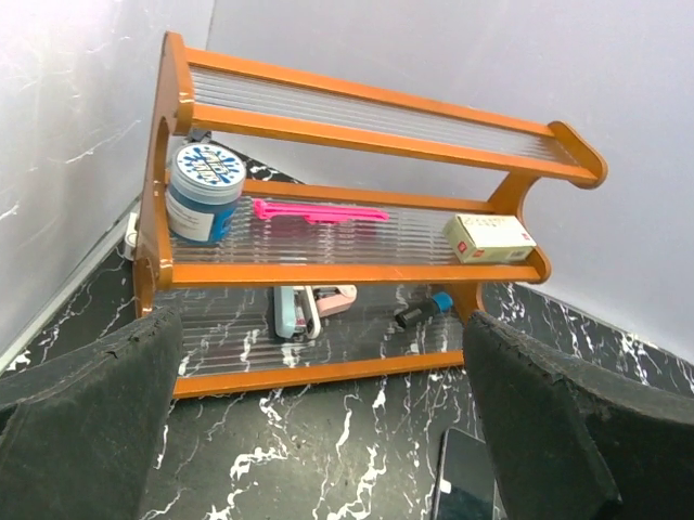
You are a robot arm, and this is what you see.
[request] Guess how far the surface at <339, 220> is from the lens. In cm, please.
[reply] 52.0 centimeters
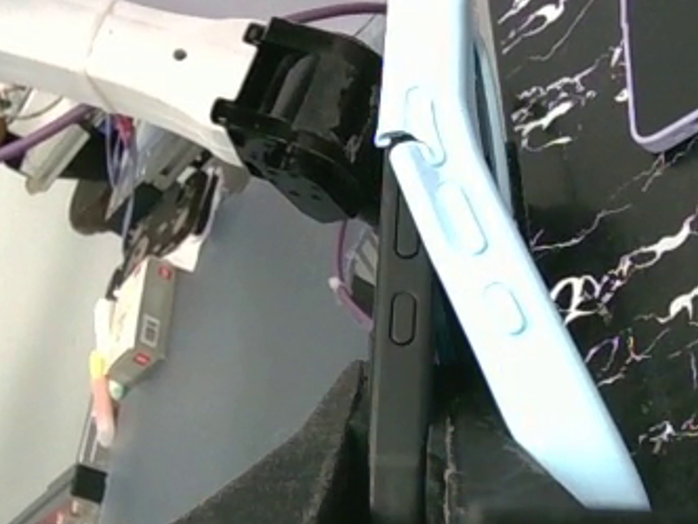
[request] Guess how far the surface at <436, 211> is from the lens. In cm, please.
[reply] 11.9 centimeters
